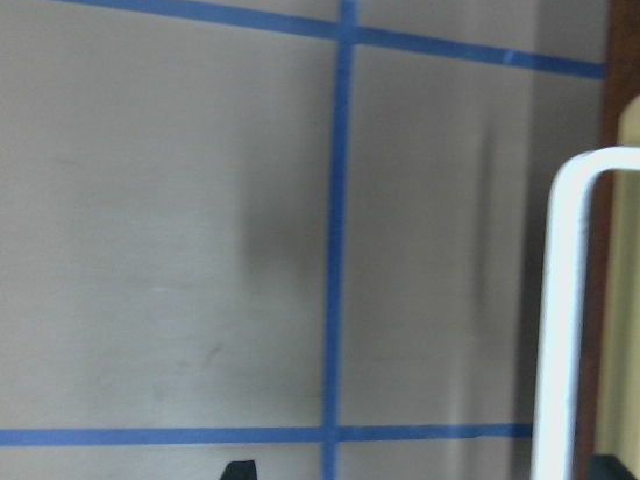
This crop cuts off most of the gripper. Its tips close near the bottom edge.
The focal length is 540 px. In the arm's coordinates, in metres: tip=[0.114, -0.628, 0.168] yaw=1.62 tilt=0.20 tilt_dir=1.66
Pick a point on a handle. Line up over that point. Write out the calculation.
Handle: pixel (567, 224)
Spot straight below the gripper: (341, 340)
Offset right in the image ≈ 0.070 m
Offset up in the image ≈ 0.072 m
Image right, in the arm's axes = (cos(yaw), sin(yaw)) = (cos(1.62), sin(1.62)) = (-0.049, 0.999)
Image up, in the arm's axes = (-sin(yaw), cos(yaw)) = (-0.999, -0.049)
Move = offset right · image right + offset up · image up = 0.070 · (-0.049, 0.999) + 0.072 · (-0.999, -0.049) = (-0.075, 0.066) m
Goal = tip + move = (0.114, -0.628) + (-0.075, 0.066) = (0.039, -0.562) m
Length of the move = √((-0.075)² + 0.066²) = 0.100 m
Lined up already (within 0.02 m)? 0.100 ≥ 0.02, so no
